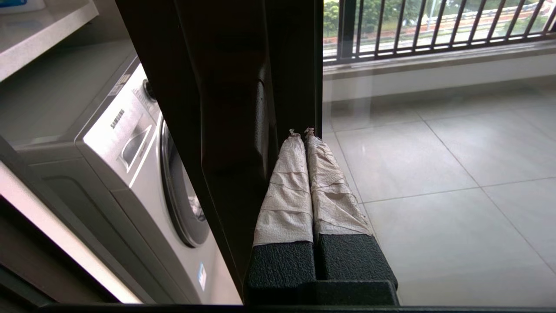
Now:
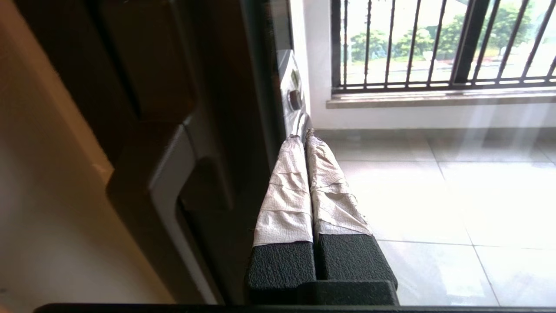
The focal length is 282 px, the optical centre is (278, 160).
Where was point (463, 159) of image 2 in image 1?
[357, 126]
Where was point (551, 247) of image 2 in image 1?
[422, 192]
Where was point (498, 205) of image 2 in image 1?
[384, 163]
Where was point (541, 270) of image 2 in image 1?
[415, 213]
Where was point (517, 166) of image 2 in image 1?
[399, 127]
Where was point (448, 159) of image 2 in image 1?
[344, 128]
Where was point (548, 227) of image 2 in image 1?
[420, 176]
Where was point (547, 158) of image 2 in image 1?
[420, 118]
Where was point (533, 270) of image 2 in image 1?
[409, 214]
